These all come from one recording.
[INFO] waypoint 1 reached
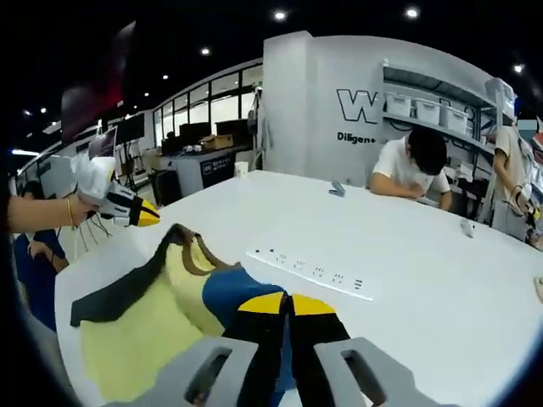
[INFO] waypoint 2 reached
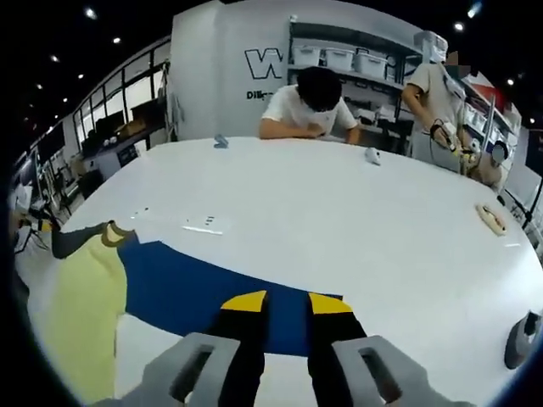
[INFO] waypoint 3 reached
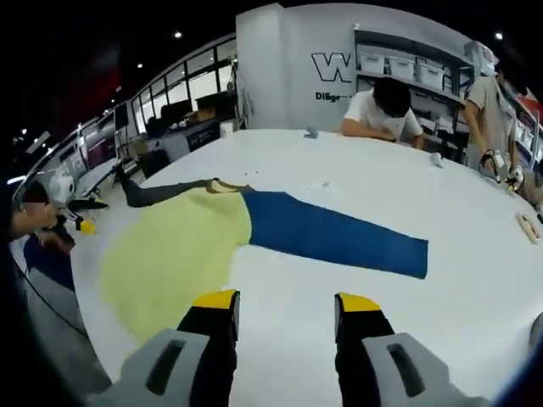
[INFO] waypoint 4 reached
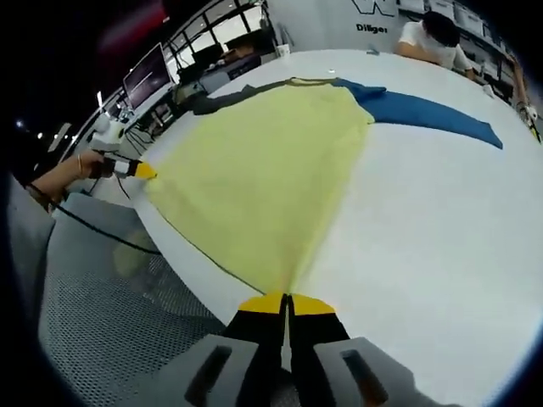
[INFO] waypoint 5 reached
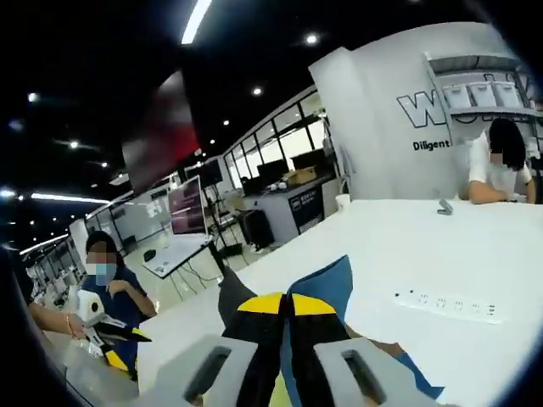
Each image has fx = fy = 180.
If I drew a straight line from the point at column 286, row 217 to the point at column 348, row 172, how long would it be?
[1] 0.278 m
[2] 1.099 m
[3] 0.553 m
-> 2
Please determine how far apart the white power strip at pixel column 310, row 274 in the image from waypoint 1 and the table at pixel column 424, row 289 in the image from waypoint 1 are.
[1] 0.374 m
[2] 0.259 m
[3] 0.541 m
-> 2
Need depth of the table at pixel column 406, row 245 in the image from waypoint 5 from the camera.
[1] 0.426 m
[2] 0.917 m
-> 1
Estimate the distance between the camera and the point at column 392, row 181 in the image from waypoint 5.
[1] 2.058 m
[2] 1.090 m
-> 1
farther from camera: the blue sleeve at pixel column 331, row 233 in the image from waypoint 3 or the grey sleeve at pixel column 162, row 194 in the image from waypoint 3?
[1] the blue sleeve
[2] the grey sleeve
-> 2
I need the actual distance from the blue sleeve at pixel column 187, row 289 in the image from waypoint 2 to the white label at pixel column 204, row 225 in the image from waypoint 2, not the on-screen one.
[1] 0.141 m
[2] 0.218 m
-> 1
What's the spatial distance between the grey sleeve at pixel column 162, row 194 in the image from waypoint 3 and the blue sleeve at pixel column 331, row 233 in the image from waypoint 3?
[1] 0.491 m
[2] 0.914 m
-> 1
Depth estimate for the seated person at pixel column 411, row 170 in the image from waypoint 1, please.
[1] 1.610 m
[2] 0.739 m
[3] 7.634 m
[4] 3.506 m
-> 2
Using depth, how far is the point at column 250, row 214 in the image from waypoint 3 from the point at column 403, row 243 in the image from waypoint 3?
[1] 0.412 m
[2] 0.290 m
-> 2
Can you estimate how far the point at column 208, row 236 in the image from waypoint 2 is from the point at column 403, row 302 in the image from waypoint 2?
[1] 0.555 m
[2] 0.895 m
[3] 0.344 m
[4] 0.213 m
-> 3
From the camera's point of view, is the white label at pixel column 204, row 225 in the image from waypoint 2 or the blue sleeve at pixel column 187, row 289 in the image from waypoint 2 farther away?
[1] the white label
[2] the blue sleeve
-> 1
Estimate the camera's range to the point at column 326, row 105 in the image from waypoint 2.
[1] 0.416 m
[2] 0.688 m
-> 2
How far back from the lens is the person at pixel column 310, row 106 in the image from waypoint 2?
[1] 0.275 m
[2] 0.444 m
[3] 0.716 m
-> 3
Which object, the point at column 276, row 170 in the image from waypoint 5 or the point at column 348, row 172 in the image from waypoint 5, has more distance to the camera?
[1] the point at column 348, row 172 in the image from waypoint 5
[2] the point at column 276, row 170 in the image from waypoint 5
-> 2
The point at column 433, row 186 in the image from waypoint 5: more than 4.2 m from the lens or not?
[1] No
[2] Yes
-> 1
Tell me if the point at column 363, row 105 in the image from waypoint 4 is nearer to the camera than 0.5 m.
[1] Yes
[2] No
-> 1
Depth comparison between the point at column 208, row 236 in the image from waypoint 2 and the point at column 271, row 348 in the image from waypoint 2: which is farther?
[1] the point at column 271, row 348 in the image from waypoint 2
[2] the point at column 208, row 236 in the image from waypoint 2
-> 2
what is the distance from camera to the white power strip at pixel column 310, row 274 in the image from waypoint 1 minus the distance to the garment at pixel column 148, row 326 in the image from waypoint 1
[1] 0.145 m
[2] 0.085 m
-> 1
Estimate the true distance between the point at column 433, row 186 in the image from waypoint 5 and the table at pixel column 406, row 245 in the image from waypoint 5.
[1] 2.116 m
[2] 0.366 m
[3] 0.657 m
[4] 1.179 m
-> 1
